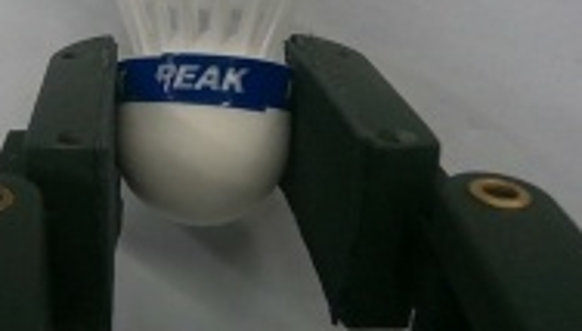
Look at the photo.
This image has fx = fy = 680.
does the camera sit more than 3 centimetres from point 499,264
Reply YES or NO.
Answer: YES
In the actual world, point 103,227 is how far from point 549,286? [cm]
Answer: 4.7 centimetres
Is point 103,227 farther from the camera than point 78,32, or is it the other way around?
Answer: point 78,32
Roughly how far is point 499,264 from point 258,283 in the actual scene? [cm]
Answer: 5.2 centimetres
Are the camera and point 283,103 more than 20 centimetres apart? Reply YES or NO.
Answer: NO
farther from camera: point 94,249 or point 258,283?
Answer: point 258,283
Tell me the distance from the camera to point 549,286. [cm]
Answer: 6.9 centimetres
